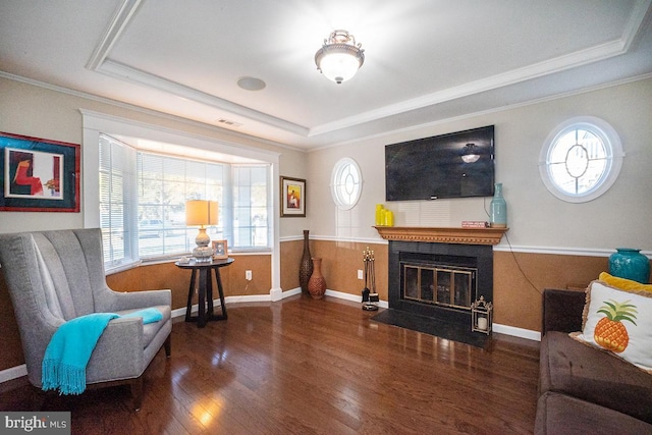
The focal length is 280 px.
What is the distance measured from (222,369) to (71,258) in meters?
1.48

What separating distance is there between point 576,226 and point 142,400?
3.86 meters

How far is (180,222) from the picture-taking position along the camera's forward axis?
3.75m

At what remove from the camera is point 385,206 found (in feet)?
12.9

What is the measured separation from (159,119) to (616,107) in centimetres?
447

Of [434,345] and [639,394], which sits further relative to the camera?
[434,345]

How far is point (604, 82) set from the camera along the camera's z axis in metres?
2.46

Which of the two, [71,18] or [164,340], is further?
[164,340]

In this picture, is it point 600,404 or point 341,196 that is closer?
point 600,404

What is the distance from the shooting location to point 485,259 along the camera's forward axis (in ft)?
10.2

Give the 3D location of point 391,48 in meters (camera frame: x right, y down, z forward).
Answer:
(0.49, -1.26, 2.10)

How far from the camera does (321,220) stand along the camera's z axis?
4672 mm

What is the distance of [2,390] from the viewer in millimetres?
2066

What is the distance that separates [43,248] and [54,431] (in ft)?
3.87

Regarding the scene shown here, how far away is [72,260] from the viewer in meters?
2.22

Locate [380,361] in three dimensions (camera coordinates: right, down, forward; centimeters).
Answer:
(47, 125, 245)

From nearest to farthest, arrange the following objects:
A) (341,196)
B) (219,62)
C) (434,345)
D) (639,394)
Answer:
(639,394)
(219,62)
(434,345)
(341,196)

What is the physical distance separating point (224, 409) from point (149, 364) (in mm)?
832

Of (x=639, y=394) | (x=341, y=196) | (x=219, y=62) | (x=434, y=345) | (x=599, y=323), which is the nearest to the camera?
(x=639, y=394)

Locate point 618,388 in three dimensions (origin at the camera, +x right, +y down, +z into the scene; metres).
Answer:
(1.36, 0.79, 1.31)

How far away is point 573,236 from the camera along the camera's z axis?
105 inches

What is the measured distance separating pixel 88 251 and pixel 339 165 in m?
3.22

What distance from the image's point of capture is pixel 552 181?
276 cm
